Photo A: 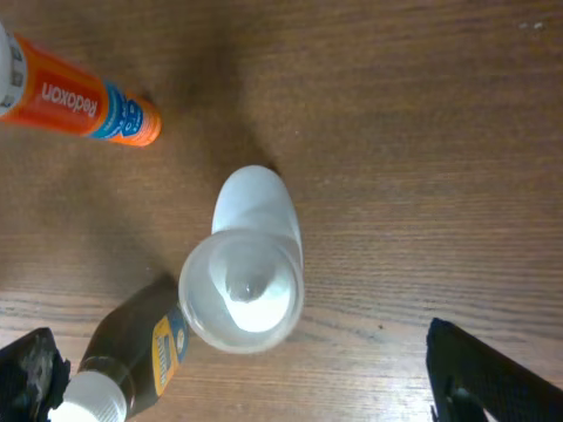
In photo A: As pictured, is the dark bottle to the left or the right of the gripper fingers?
left
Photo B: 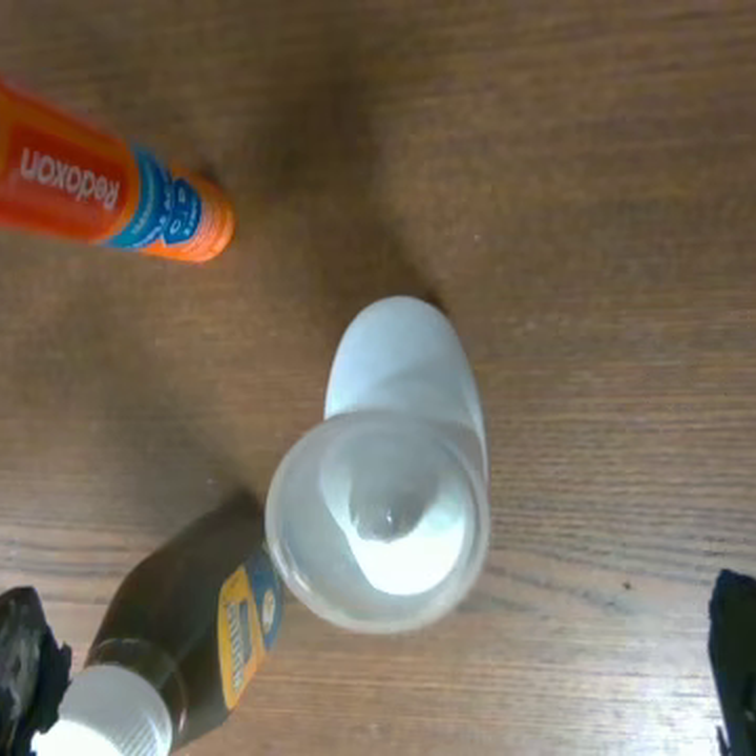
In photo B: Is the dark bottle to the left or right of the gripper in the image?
left
